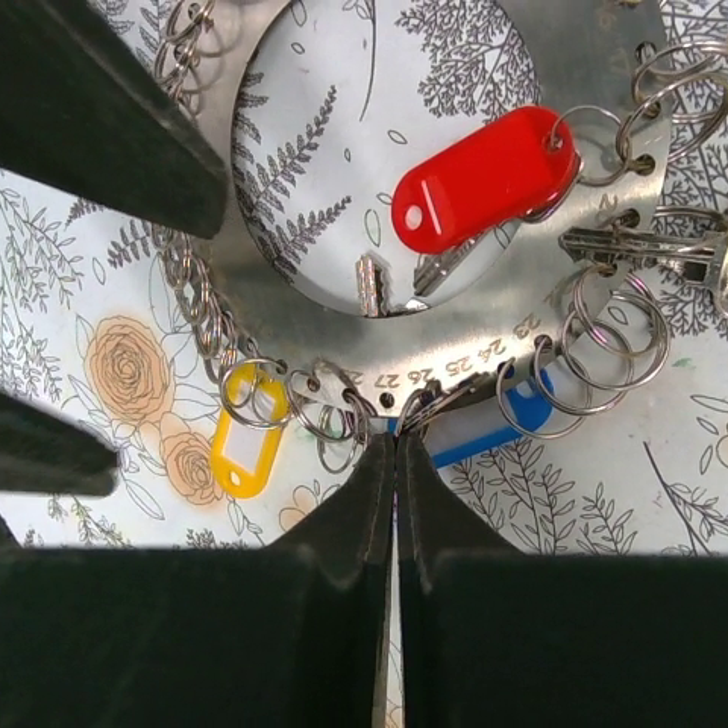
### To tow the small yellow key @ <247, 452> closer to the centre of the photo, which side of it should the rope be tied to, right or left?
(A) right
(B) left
A

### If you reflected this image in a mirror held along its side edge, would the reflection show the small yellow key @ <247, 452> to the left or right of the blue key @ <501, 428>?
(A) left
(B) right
B

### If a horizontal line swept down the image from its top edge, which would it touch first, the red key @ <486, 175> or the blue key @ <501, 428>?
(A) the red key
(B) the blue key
A

